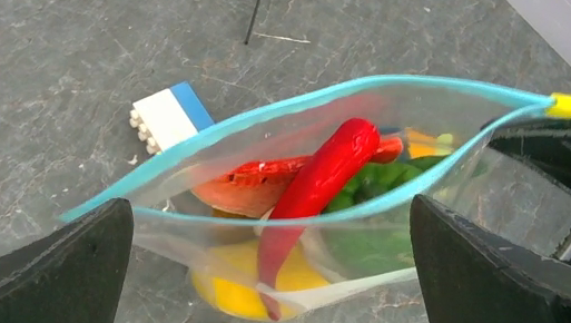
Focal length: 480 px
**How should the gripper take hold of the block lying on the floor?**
Close the jaws gently on two opposite sides of it and lift it straight up.

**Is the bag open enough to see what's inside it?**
Yes, the bag is gaping open and its contents are visible.

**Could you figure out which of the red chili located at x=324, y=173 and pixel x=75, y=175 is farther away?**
Pixel x=75, y=175

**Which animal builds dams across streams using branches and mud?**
The beaver.

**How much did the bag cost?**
I can't tell its price from a photo.

